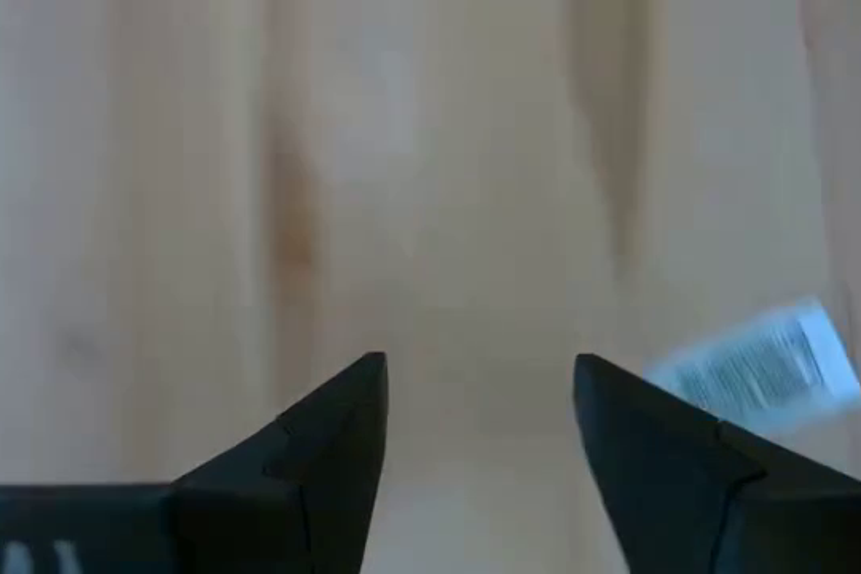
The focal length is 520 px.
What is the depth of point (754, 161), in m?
0.174
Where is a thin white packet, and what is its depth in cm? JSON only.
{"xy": [769, 377], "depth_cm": 16.6}
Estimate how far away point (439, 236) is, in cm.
15.6
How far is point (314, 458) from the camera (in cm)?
6.1
